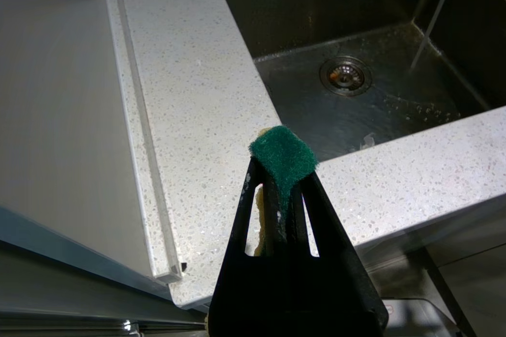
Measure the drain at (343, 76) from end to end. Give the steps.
True size ≈ 11.6 cm
Opposite edges: (319, 76), (370, 76)
Apparent size = 370 − 319 = 51 px
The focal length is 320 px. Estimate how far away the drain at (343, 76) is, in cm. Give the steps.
Distance = focal length × true size / apparent size = 320 × 11.6 / 51 = 72.8 cm
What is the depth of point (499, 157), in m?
0.346
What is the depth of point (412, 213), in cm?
31.9
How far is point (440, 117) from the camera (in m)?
0.659
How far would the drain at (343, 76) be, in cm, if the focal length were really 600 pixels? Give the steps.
Distance = focal length × true size / apparent size = 600 × 11.6 / 51 = 136.5 cm
